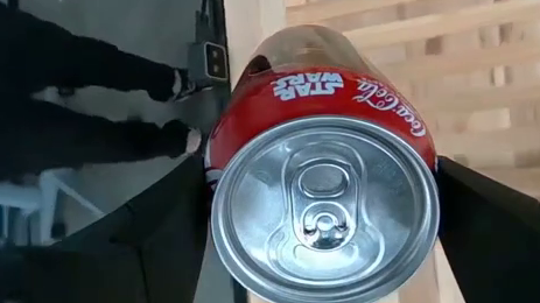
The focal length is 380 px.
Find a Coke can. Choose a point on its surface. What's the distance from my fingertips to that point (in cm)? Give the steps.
Where the fingertips would meet: at (329, 170), depth ≈ 10.9 cm
Coke can: at (321, 153), depth ≈ 8.6 cm
Ahead = object depth - fingertip depth = 8.6 - 10.9 = -2.3 cm
Right of the fingertips ≈ -0.4 cm
Down from the fingertips ≈ -0.8 cm
Distance = √(ahead² + right² + down²) = √((-2.3)² + (-0.4)² + (-0.8)²) = 2.5 cm
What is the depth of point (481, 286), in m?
0.08
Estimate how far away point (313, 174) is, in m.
0.09
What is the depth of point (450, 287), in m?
0.26
